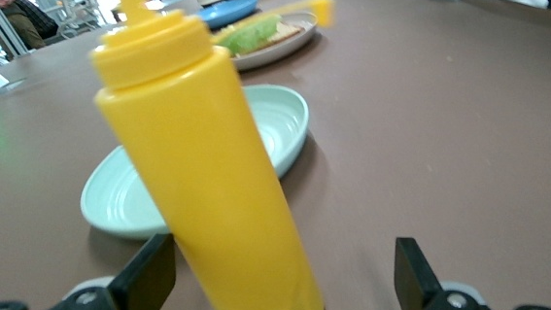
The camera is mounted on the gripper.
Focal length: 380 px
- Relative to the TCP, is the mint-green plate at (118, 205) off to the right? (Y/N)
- N
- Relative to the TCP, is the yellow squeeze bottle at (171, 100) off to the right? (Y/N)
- N
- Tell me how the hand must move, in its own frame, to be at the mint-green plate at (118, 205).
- left by 14.4 centimeters, down by 3.4 centimeters, forward by 13.2 centimeters
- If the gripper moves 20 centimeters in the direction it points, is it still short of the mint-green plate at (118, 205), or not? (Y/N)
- N
